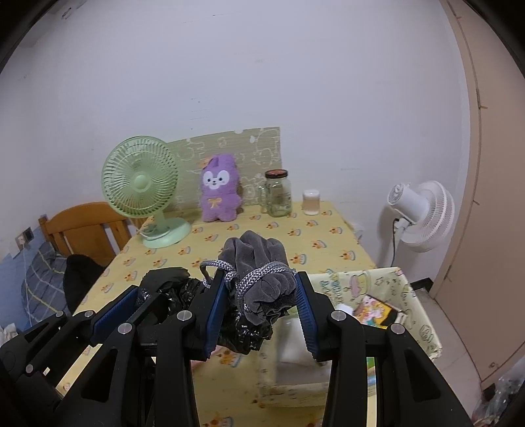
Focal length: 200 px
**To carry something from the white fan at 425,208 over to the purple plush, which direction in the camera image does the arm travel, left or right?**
left

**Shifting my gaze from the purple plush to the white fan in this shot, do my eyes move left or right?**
right

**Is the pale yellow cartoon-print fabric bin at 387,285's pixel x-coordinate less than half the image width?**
no

